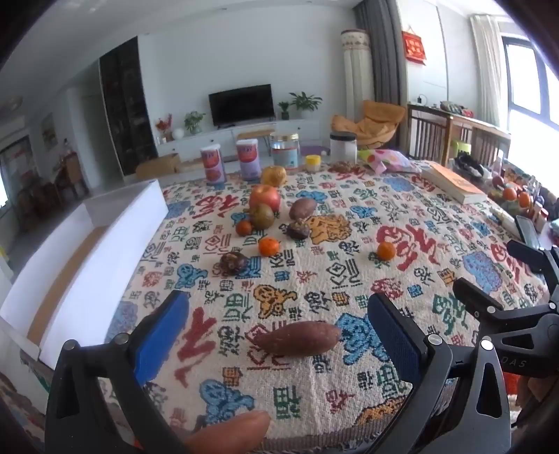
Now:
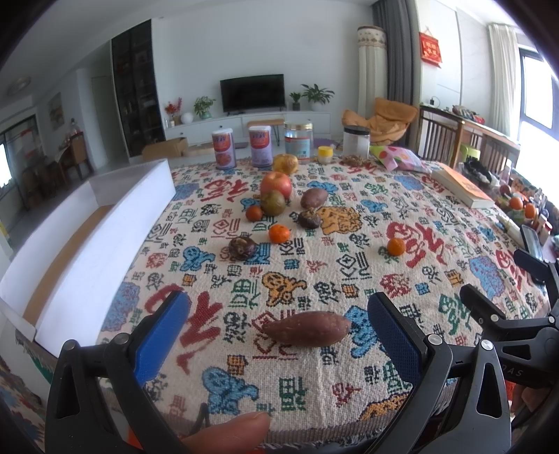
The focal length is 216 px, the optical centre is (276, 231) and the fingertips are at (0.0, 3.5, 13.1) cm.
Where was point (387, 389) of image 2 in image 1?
[381, 394]
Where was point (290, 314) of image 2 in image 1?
[282, 325]
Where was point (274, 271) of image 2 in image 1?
[265, 284]
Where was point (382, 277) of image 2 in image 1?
[372, 282]
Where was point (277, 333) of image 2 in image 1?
[269, 344]
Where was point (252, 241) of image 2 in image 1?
[242, 255]
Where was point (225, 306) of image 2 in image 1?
[219, 320]
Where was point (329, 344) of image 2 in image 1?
[321, 352]
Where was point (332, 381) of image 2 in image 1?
[325, 388]
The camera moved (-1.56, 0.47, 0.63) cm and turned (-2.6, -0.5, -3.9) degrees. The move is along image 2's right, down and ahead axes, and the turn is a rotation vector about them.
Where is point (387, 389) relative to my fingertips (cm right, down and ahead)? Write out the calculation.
In image 1: (381, 394)
Lens distortion: too large to triangulate
Estimated depth ≈ 15.8 cm
Right of the camera ≈ 11.6 cm
Down from the camera ≈ 16.6 cm
From the fingertips = (right, down, depth) - fingertips = (11.6, 16.6, 15.8) - (0.0, 3.5, 13.1) = (11.6, 13.1, 2.7) cm
Between the fingers? no
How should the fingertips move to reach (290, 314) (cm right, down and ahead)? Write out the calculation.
In image 1: (282, 325)
Lens distortion: too large to triangulate
Estimated depth ≈ 24.9 cm
Right of the camera ≈ 1.7 cm
Down from the camera ≈ 10.2 cm
From the fingertips = (right, down, depth) - fingertips = (1.7, 10.2, 24.9) - (0.0, 3.5, 13.1) = (1.7, 6.7, 11.8) cm
Between the fingers? no
